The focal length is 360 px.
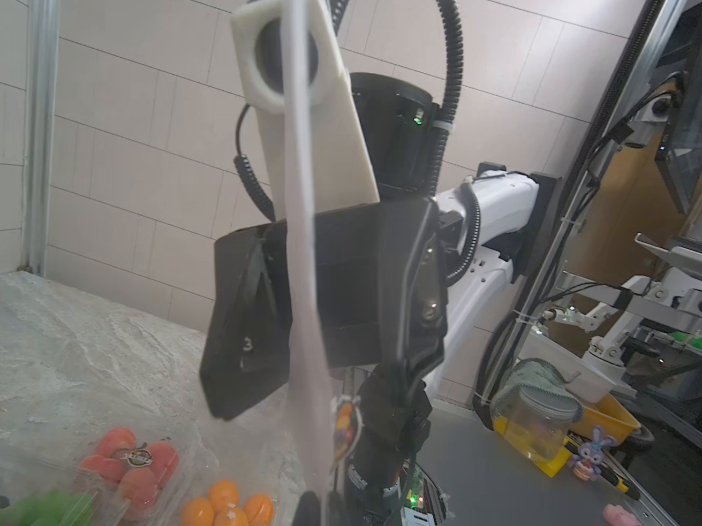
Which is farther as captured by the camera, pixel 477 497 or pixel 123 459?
pixel 477 497

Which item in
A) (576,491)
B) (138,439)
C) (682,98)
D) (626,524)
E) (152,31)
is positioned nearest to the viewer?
(138,439)

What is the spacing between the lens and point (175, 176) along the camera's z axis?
692 mm

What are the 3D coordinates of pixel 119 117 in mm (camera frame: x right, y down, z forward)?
(-445, -257, 674)

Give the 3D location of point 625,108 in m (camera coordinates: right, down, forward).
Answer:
(0.423, -0.221, 0.624)

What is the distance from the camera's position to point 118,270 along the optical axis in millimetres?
724

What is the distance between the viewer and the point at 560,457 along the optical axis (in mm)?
622

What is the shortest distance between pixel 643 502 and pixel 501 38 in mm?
769

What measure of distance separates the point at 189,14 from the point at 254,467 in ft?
2.302

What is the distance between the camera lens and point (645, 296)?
2.131ft

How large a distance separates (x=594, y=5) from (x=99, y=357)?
3.038 feet

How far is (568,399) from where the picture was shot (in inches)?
23.59

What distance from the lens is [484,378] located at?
28.30 inches

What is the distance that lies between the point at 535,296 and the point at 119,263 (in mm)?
823

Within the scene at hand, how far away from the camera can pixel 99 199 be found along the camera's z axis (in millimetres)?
700

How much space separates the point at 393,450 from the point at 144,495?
0.837 ft

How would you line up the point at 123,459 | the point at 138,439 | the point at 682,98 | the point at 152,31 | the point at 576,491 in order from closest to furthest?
the point at 123,459 → the point at 138,439 → the point at 682,98 → the point at 576,491 → the point at 152,31

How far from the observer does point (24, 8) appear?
60.9 centimetres

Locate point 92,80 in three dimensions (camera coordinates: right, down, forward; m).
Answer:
(-0.486, -0.318, 0.663)

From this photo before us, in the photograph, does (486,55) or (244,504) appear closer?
(244,504)

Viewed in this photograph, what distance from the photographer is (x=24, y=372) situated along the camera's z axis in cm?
42.3

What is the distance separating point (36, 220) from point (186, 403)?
1.749ft

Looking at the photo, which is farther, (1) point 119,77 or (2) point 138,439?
(1) point 119,77
